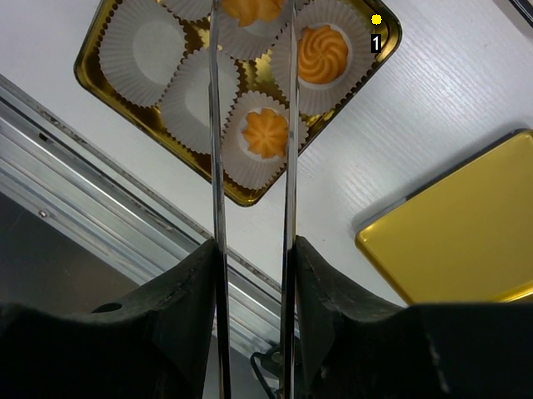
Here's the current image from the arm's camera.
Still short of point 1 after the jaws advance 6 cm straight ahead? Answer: Yep
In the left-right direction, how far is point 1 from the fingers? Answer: Right 7.5 cm
